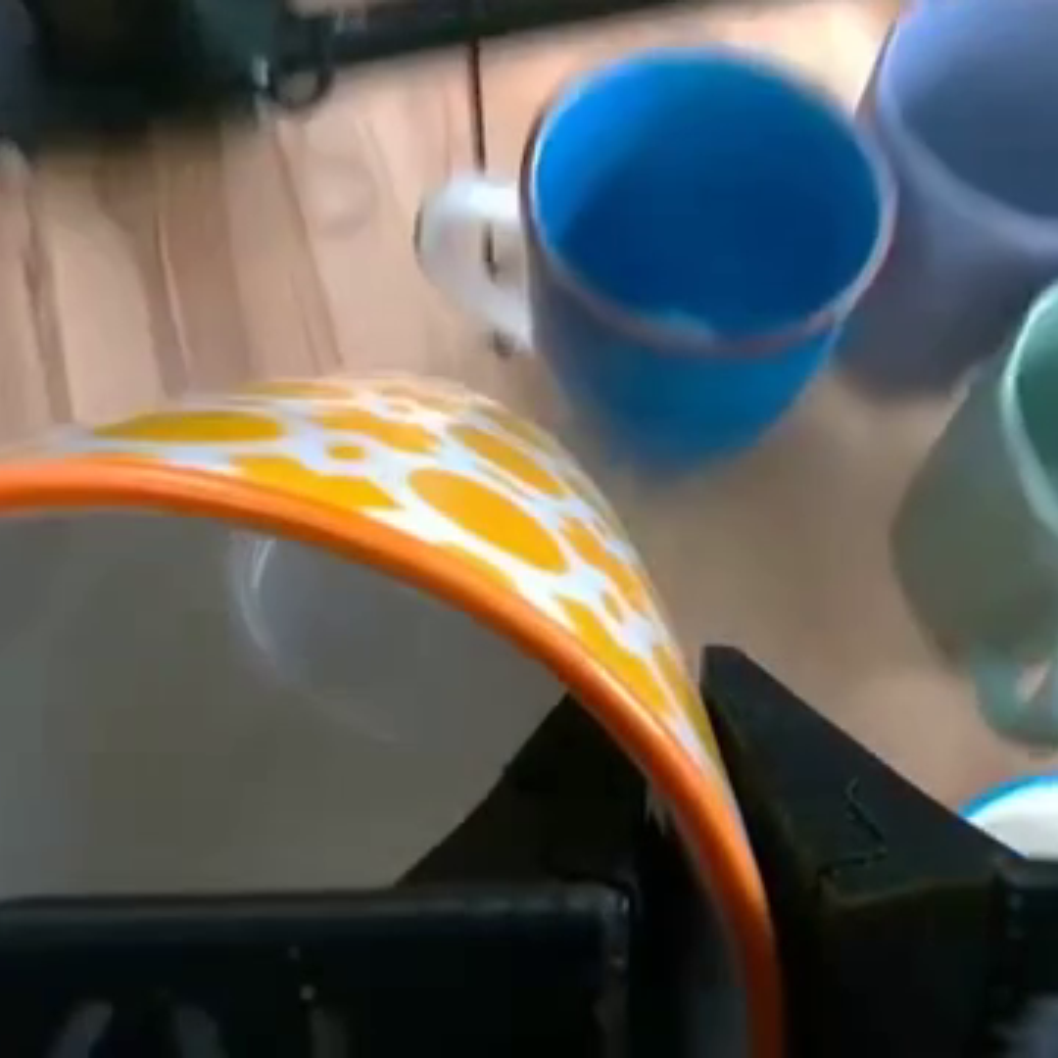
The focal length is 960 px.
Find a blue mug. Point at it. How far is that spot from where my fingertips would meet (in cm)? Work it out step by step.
Where the fingertips would meet: at (670, 694), depth ≈ 10.9 cm
Blue mug: at (697, 204), depth ≈ 26.5 cm
Forward = object depth - fingertip depth = 26.5 - 10.9 = 15.6 cm
Right of the fingertips ≈ 2.3 cm
Down from the fingertips ≈ -11.0 cm
Total distance = √(forward² + right² + down²) = √(15.6² + 2.3² + (-11.0)²) = 19.2 cm
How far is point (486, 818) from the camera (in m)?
0.067
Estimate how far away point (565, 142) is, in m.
0.233
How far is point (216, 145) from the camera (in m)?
0.402
